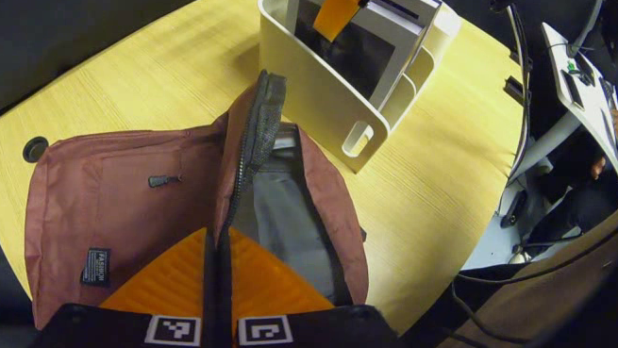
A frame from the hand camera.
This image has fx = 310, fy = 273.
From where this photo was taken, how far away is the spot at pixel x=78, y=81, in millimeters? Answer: Estimated at 413 mm.
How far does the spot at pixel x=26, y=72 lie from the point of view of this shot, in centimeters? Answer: The spot at pixel x=26, y=72 sits about 31.4 cm away.
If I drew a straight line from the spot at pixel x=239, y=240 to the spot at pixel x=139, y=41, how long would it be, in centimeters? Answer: Approximately 56.3 cm.
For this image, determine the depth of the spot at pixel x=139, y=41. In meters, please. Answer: Somewhere near 0.475 m.
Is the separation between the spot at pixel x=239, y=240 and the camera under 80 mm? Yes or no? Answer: No.
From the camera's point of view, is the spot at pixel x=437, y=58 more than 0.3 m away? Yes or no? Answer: Yes.
